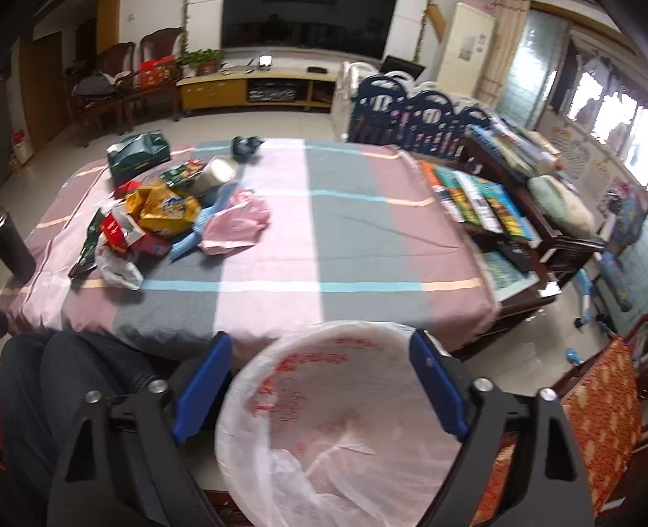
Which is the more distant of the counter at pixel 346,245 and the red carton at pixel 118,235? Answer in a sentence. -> Checking the counter at pixel 346,245 against the red carton at pixel 118,235, the farther from the camera turns out to be the counter.
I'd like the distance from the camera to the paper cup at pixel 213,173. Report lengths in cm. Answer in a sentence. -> Along the camera's viewing axis, the paper cup at pixel 213,173 is 36.1 cm out.
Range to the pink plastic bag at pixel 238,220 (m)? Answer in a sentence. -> In camera coordinates, the pink plastic bag at pixel 238,220 has a depth of 0.334 m.
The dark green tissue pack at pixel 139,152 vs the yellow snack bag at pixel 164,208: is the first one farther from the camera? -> yep
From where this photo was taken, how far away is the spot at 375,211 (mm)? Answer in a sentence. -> Looking through the camera, the spot at 375,211 is about 453 mm away.
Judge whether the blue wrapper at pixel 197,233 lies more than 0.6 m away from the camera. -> nope
